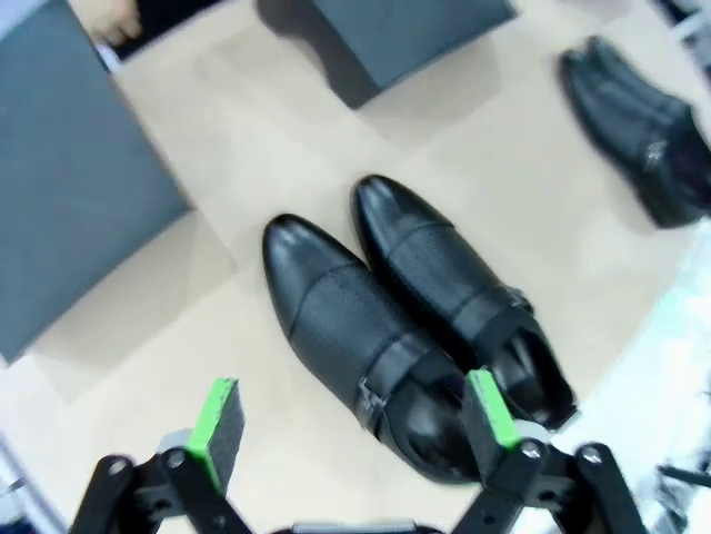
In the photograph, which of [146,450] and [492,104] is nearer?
[146,450]

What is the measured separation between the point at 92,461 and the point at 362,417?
0.250m

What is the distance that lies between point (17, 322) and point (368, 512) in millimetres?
340

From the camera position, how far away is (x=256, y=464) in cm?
31.8

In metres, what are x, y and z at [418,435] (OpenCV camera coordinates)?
(0.049, 0.110, 0.261)

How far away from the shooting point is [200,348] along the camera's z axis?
12.62 inches

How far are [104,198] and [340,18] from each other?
8.71 inches

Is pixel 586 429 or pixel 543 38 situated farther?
pixel 586 429

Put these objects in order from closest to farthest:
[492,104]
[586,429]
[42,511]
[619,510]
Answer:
[619,510] → [42,511] → [492,104] → [586,429]

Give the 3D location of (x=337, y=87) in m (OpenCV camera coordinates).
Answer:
(-0.009, -0.176, 0.349)

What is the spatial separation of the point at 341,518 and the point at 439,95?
0.441 metres

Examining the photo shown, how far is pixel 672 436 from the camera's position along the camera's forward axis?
1.963 feet

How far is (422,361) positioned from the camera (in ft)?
0.842

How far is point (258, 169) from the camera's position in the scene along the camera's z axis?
0.348m

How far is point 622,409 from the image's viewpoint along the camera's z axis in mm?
575

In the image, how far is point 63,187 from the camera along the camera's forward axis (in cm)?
23.1

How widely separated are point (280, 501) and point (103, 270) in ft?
0.798

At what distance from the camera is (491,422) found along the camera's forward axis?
0.359 feet

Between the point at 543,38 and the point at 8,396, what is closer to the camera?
the point at 8,396

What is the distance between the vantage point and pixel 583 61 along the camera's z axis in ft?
1.257

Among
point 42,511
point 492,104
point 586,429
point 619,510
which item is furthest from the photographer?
point 586,429

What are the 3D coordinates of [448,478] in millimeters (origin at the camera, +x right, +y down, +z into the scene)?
(76, 152, 271)
